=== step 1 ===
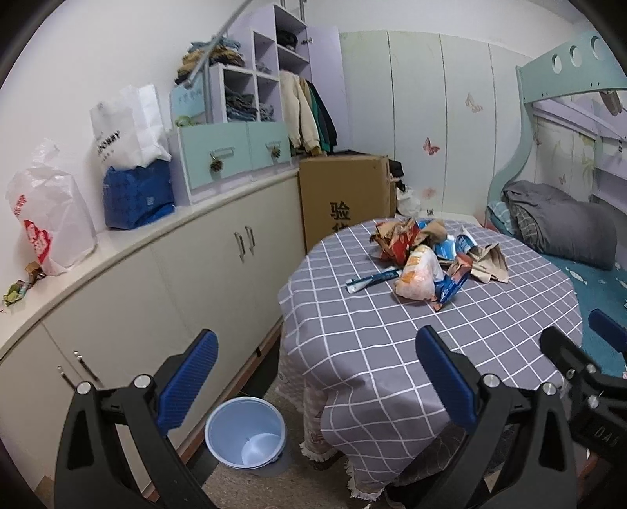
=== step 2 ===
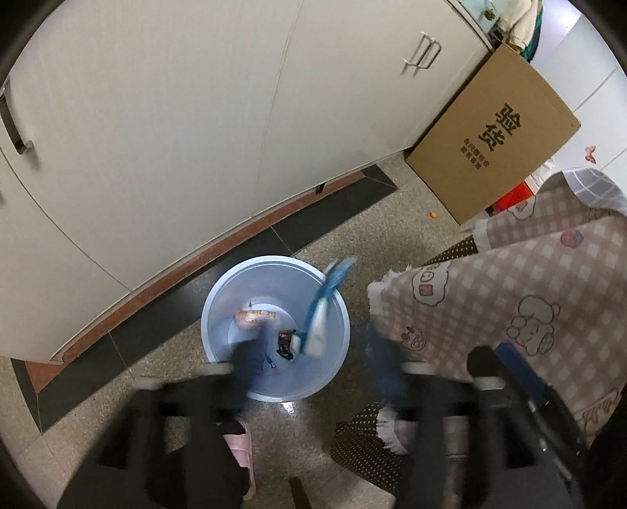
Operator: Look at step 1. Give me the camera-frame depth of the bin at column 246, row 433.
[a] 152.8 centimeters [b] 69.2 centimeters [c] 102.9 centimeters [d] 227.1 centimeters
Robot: b
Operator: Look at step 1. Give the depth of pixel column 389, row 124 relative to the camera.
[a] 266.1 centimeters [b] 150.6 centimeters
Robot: b
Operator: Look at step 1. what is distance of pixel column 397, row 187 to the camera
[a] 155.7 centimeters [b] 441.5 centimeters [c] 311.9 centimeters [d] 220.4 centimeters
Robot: a
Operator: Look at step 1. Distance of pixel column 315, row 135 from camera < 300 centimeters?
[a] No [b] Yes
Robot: b
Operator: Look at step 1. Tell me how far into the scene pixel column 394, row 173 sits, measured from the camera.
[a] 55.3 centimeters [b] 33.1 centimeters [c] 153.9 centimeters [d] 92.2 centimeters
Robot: c
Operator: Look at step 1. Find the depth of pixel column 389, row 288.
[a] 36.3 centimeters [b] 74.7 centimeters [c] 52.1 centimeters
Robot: a
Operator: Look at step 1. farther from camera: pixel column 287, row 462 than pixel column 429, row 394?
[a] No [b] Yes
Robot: b
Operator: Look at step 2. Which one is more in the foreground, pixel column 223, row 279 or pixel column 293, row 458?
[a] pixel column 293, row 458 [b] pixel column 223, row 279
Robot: b
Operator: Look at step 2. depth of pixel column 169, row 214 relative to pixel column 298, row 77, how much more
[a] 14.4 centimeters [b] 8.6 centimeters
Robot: b
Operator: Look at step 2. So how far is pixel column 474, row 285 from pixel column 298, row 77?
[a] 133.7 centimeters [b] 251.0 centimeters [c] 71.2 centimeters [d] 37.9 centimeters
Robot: d
